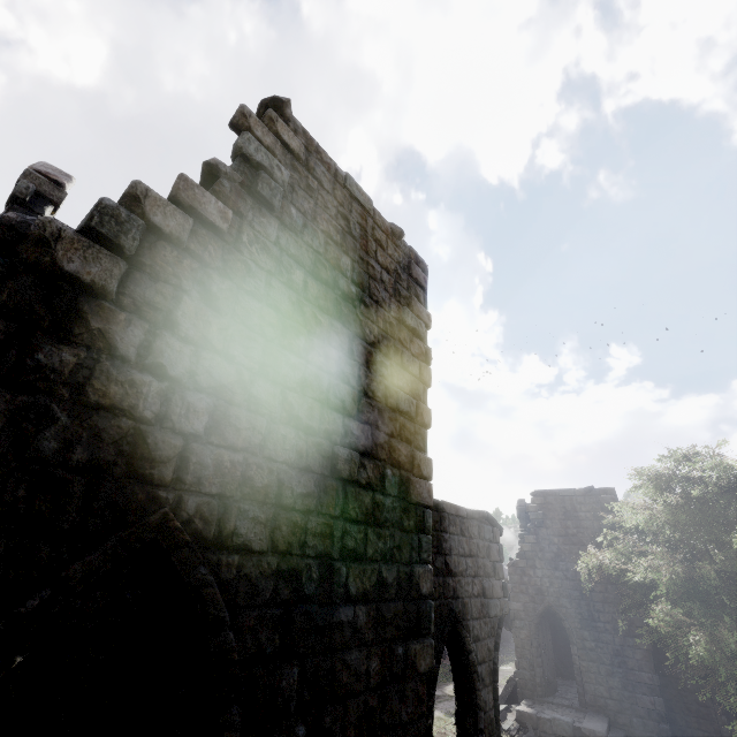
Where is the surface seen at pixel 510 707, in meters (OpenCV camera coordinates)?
(6.73, 16.05, 17.44)

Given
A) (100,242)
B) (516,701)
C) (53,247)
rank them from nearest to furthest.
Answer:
1. (53,247)
2. (100,242)
3. (516,701)

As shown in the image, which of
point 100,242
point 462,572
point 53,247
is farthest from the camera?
point 462,572

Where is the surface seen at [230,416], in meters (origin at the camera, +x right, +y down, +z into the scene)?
(-1.30, 0.45, 3.48)

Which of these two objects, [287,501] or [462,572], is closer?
[287,501]

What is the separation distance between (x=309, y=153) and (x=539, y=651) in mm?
24016

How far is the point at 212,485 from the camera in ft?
10.4

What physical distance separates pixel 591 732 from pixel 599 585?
5.82 meters

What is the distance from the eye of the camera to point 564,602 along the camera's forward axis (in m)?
18.9

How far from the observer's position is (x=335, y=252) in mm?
5461

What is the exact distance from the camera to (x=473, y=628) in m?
8.16

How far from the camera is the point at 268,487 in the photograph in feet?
11.9

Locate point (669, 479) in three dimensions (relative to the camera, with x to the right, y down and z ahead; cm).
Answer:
(1126, 415, 1377)

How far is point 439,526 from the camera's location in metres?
8.03

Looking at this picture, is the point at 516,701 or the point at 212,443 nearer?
the point at 212,443

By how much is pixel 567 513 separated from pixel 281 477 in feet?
70.9

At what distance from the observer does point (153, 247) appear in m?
3.28

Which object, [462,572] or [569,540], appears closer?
[462,572]

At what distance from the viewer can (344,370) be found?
16.3 ft

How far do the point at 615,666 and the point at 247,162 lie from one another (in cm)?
2412

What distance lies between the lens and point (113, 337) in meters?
2.85

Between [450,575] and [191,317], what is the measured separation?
24.6ft

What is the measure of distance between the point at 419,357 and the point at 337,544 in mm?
3644
